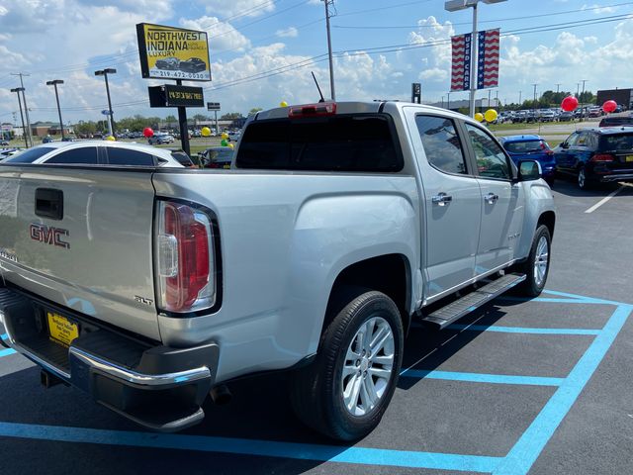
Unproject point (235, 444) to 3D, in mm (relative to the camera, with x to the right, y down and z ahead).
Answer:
(-497, 1278, 3037)

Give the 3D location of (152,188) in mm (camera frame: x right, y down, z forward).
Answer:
(-689, -206, 2074)

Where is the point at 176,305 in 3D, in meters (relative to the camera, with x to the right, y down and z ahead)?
(-0.59, 0.29, 2.08)

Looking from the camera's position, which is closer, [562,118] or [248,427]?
[248,427]

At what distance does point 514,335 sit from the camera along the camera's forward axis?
466cm

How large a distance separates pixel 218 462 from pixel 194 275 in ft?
4.57

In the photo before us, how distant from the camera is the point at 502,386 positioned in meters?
3.71

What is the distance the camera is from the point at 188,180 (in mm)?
2025

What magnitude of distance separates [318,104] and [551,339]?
3.01 metres

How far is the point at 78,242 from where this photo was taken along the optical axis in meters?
2.46

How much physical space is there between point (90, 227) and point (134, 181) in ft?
1.38

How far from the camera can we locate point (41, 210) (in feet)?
8.79

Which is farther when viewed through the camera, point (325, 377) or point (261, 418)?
point (261, 418)

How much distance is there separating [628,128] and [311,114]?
1305 centimetres

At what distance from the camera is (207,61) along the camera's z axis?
87.9ft

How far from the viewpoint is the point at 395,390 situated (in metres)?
3.56

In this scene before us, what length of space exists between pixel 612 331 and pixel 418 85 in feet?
71.2

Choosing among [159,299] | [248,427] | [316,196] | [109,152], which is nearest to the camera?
[159,299]

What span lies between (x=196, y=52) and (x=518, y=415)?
2677cm

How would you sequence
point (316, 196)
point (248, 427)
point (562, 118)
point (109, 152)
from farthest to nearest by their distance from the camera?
point (562, 118) → point (109, 152) → point (248, 427) → point (316, 196)

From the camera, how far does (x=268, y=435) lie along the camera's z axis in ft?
10.2

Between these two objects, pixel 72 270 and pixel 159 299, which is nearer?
pixel 159 299

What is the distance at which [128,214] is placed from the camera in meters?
2.18
